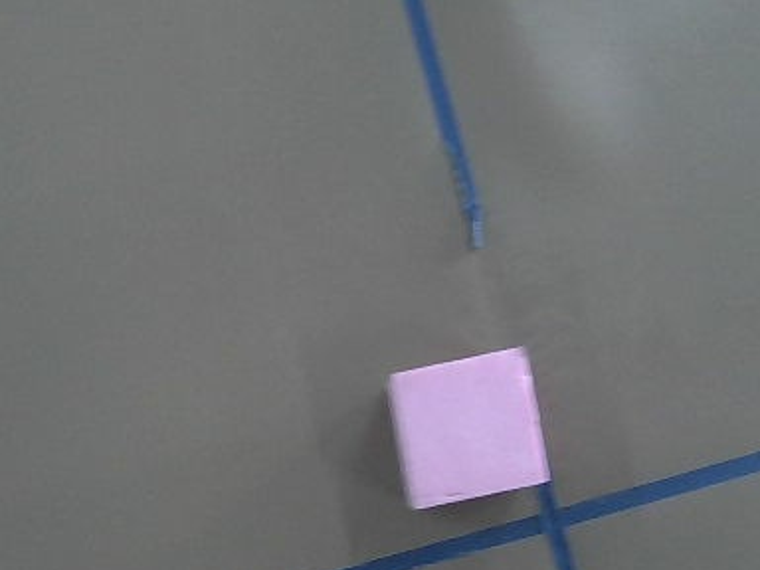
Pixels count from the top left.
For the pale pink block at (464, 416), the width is 61 mm.
